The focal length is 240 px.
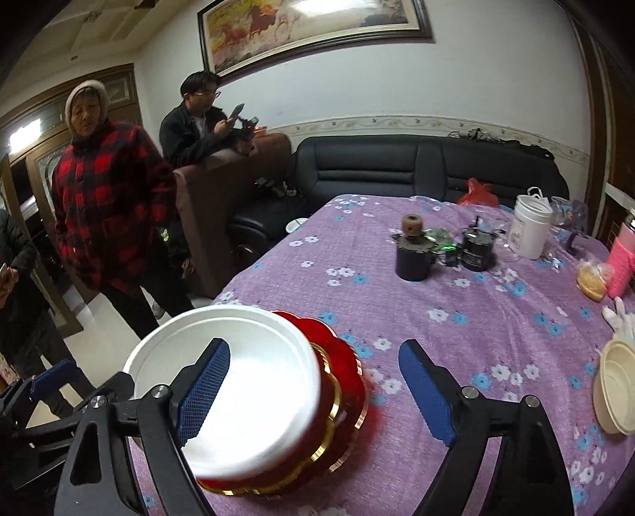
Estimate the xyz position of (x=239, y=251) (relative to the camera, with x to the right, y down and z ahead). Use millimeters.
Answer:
(-457, -140, 1441)

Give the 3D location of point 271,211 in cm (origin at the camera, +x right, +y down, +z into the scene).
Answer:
(-24.0, -35.7, 134.5)

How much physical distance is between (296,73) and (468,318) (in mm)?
1905

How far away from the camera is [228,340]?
211 mm

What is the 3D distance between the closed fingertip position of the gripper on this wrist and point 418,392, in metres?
0.06

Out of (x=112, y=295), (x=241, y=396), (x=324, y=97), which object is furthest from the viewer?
(x=324, y=97)

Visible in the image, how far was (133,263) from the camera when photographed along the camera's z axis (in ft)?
2.36

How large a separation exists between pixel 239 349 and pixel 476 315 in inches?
11.77

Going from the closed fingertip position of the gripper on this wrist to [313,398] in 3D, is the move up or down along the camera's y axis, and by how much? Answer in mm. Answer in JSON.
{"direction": "down", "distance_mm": 40}

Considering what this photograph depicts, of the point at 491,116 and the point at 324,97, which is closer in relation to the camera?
the point at 491,116

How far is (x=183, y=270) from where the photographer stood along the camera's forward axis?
4.743 ft

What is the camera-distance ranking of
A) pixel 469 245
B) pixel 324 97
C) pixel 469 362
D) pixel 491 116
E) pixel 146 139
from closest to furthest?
pixel 469 362 → pixel 469 245 → pixel 146 139 → pixel 491 116 → pixel 324 97

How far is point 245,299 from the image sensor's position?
1.205 feet

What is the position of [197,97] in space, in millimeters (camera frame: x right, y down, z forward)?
(-587, -886, 882)

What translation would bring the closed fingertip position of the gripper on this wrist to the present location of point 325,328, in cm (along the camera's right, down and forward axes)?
(1.1, 2.1, 12.3)

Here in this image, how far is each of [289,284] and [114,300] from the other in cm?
90.8

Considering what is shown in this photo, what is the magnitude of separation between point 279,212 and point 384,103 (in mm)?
1025

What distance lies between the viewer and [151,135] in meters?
2.23

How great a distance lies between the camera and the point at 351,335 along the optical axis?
296 millimetres

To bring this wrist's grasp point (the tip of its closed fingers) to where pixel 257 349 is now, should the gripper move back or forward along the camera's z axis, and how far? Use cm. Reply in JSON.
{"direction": "forward", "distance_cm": 7.6}

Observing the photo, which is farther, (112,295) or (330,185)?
(330,185)

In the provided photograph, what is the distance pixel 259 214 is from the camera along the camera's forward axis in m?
1.31

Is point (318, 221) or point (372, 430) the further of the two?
point (318, 221)

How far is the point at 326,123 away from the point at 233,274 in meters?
1.26

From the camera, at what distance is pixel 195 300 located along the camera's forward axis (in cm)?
162.1

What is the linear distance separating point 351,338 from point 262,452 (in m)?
0.20

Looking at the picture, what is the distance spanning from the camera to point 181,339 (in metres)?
0.20
